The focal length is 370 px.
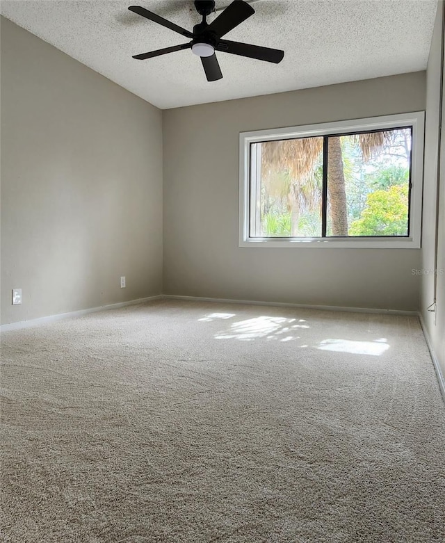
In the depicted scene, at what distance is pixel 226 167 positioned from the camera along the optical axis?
4.41m

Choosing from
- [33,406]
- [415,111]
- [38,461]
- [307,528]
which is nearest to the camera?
[307,528]

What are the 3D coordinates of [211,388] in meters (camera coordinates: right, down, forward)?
(-0.05, 0.54, 1.70)

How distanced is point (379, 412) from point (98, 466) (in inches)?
41.6

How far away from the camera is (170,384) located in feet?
5.68

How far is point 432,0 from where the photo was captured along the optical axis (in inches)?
100

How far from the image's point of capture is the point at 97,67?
3.55 m

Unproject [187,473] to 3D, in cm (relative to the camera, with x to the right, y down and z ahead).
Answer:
(-10, 58, 105)

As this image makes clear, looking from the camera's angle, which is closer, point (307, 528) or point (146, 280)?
point (307, 528)

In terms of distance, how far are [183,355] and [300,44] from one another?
2745mm

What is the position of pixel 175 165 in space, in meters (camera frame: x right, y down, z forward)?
(-0.60, -1.36, 4.69)

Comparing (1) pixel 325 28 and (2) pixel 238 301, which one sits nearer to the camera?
(1) pixel 325 28

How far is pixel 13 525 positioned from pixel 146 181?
400 centimetres

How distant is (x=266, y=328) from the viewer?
3020mm

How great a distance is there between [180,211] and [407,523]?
13.7 ft

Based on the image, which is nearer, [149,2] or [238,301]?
[149,2]

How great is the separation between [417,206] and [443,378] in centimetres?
237

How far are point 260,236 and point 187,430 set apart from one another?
3337mm

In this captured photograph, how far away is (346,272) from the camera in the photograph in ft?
12.8

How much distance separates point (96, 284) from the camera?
148 inches

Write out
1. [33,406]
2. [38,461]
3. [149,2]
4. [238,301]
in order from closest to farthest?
1. [38,461]
2. [33,406]
3. [149,2]
4. [238,301]

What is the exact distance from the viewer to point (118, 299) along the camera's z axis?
408 cm

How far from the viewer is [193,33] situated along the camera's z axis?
2.59 m
